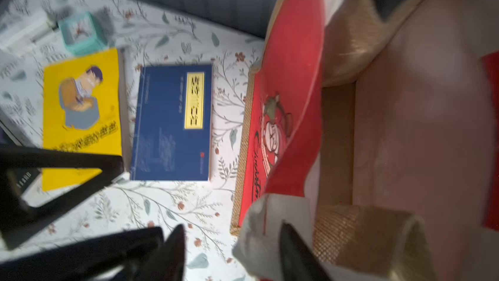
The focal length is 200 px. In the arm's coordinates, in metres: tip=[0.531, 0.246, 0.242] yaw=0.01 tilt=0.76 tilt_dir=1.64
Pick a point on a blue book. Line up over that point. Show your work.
Blue book: pixel (172, 125)
Where the gripper would land: (238, 237)
Error right in the image ≈ -0.119 m
Error up in the image ≈ 0.112 m
Image right, in the arm's axes = (cos(yaw), sin(yaw)) = (cos(0.01), sin(0.01)) = (1.000, 0.010)
Image up, in the arm's axes = (-sin(yaw), cos(yaw)) = (-0.010, 1.000)
Move = error right × image right + error up × image up = -0.119 × (1.000, 0.010) + 0.112 × (-0.010, 1.000) = (-0.120, 0.111) m
Goal = tip + move = (0.531, 0.246) + (-0.120, 0.111) = (0.411, 0.357) m
Distance to move = √((-0.120)² + 0.111²) = 0.163 m
Lined up before the move (within 0.02 m)? 0.163 ≥ 0.02, so no
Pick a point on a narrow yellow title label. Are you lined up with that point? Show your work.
Narrow yellow title label: pixel (194, 85)
Where the gripper would land: (238, 237)
Error right in the image ≈ -0.085 m
Error up in the image ≈ 0.178 m
Image right, in the arm's axes = (cos(yaw), sin(yaw)) = (cos(0.01), sin(0.01)) = (1.000, 0.010)
Image up, in the arm's axes = (-sin(yaw), cos(yaw)) = (-0.010, 1.000)
Move = error right × image right + error up × image up = -0.085 × (1.000, 0.010) + 0.178 × (-0.010, 1.000) = (-0.087, 0.177) m
Goal = tip + move = (0.531, 0.246) + (-0.087, 0.177) = (0.444, 0.423) m
Distance to move = √((-0.087)² + 0.177²) = 0.197 m
Lined up (within 0.02 m)? 0.197 ≥ 0.02, so no
